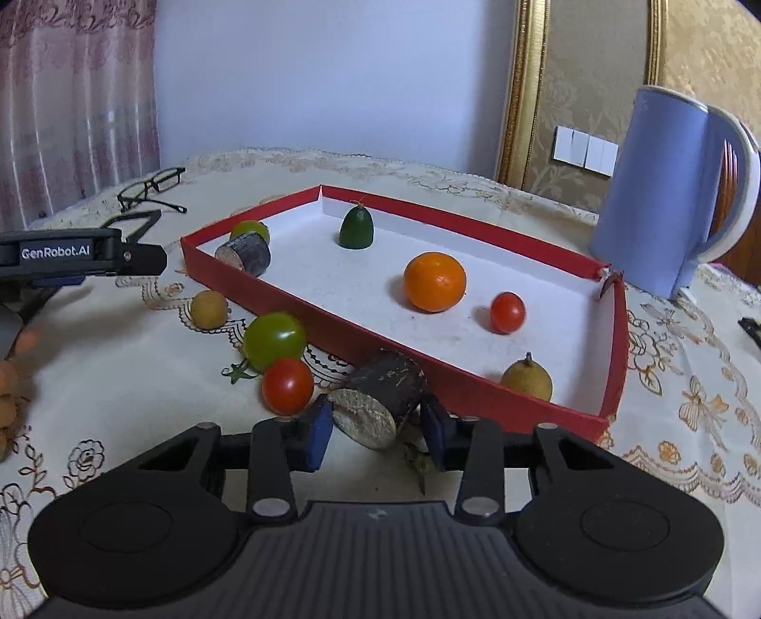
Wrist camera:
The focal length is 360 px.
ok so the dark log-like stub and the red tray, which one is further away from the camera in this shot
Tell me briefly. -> the red tray
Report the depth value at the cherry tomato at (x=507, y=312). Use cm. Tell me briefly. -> Depth: 21.8cm.
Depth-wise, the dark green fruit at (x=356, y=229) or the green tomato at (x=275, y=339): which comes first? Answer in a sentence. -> That's the green tomato.
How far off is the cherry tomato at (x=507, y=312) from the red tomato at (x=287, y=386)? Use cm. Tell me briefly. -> About 14.4cm, straight-line.
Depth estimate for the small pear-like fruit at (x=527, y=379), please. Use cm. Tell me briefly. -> Close to 16.3cm.
